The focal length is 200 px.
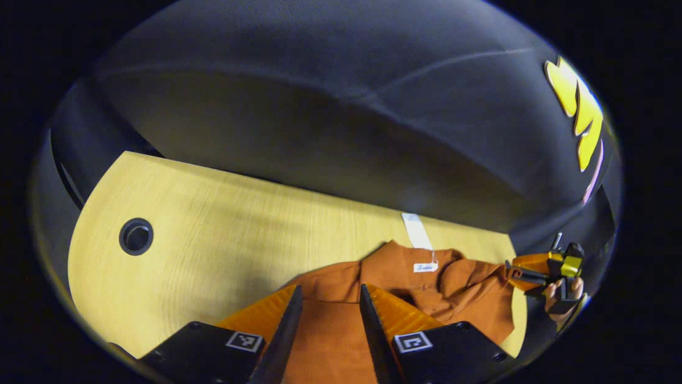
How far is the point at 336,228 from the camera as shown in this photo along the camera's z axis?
0.248 m

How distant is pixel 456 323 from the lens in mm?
60

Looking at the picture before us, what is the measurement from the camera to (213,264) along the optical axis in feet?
0.537

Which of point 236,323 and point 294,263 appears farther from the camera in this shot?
point 294,263

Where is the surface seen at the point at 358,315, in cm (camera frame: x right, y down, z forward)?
(1.9, 14.4, 16.6)

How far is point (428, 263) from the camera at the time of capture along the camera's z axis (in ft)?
0.820

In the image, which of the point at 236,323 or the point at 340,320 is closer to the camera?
the point at 236,323

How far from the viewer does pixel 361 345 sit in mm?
141

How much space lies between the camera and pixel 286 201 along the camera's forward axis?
247 mm

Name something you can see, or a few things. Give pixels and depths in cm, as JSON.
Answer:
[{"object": "rust-orange garment", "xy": [436, 291], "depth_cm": 22.9}, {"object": "table", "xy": [220, 226], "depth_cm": 19.4}]

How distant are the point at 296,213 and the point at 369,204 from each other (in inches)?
4.44

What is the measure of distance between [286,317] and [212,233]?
0.155 meters

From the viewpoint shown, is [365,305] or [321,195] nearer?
[365,305]

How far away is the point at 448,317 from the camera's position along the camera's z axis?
7.54 inches

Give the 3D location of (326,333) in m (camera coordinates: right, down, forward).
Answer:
(-0.013, 0.157, 0.145)

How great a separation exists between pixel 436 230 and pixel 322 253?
212 millimetres

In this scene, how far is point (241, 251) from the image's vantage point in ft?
0.610

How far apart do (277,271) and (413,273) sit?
0.581 feet
